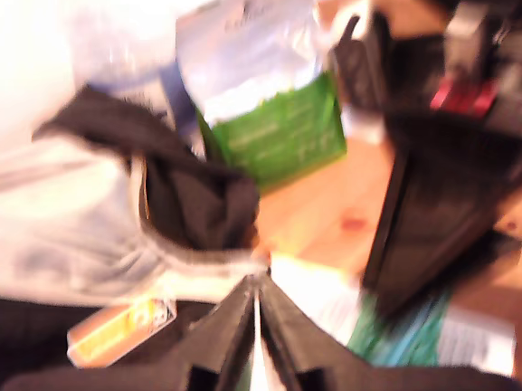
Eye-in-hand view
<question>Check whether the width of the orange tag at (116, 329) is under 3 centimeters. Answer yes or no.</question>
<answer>no</answer>
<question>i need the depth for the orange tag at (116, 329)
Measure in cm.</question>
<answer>39.8</answer>
